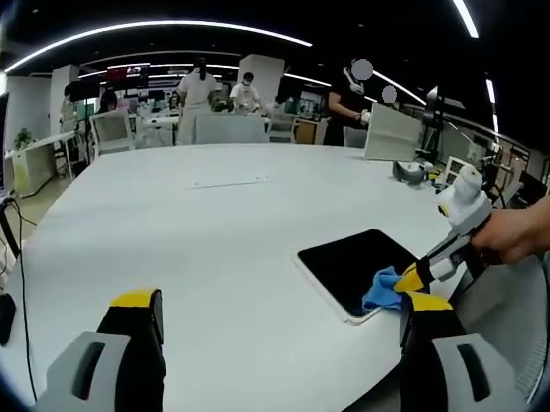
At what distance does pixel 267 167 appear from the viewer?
35.97 inches

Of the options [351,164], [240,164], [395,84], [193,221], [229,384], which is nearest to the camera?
[229,384]

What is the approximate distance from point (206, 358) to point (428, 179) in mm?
1411

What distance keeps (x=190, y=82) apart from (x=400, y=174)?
2487 mm

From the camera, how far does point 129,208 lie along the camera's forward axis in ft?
1.526

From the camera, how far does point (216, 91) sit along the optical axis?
7.758 ft

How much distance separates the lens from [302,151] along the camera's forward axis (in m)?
1.362

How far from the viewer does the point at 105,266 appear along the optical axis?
0.273 meters

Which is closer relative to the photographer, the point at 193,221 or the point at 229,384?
the point at 229,384

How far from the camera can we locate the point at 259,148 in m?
1.302

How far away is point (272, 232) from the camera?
439 millimetres

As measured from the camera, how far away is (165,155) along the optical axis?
3.326ft

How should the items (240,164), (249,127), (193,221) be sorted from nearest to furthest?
(193,221)
(240,164)
(249,127)

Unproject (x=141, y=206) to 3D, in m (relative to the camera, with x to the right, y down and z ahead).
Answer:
(-0.361, -0.002, 0.488)

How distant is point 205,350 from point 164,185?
58.0 centimetres

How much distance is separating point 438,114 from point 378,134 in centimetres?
142.9

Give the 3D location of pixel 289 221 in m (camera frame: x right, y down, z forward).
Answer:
(0.033, 0.037, 0.488)

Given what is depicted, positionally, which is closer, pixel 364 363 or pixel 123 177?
pixel 364 363

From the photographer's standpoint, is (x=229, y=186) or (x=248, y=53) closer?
(x=229, y=186)

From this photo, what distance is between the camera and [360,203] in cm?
64.6

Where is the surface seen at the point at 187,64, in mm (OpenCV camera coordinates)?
(-2029, -3270, 3721)

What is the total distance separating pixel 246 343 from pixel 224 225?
0.275 m

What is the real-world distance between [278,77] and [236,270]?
5.292m
